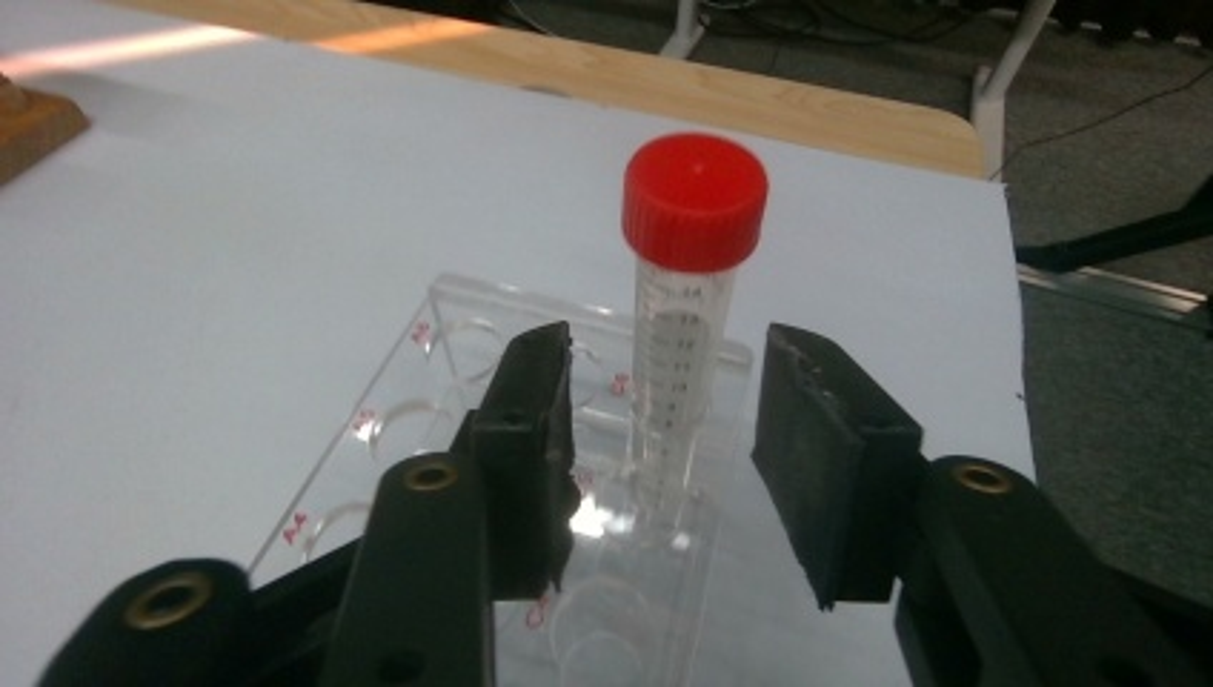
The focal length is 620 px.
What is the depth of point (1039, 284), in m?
1.110
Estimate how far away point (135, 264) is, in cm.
25.3
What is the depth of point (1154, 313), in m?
1.069
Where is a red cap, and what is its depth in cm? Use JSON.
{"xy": [696, 178], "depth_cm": 8.9}
